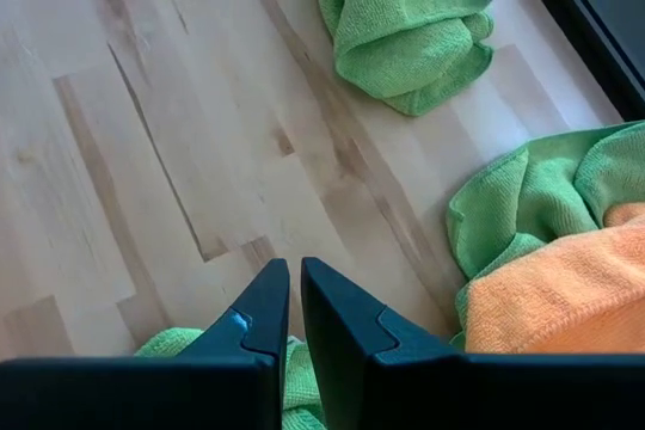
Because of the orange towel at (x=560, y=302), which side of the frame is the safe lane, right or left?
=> left
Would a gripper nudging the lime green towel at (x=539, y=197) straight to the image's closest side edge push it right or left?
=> right
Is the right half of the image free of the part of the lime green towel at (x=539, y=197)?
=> no
